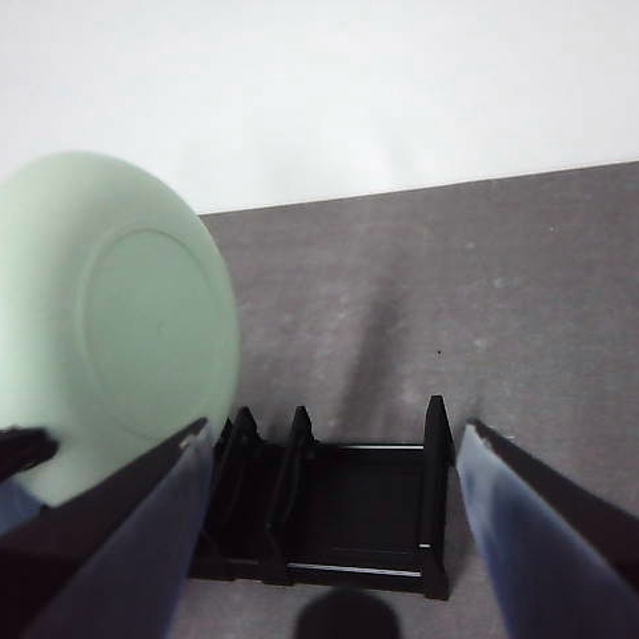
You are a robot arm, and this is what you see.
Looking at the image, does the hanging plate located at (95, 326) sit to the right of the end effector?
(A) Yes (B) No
B
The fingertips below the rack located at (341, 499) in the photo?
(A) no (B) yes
A
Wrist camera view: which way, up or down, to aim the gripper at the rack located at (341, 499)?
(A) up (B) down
B
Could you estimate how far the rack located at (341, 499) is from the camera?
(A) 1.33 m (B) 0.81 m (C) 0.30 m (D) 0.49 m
D
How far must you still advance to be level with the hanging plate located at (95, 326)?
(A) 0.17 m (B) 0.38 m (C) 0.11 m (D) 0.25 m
A
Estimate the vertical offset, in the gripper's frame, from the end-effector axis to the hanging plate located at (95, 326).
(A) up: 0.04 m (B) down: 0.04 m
B
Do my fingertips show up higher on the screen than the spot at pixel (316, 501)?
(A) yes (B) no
A
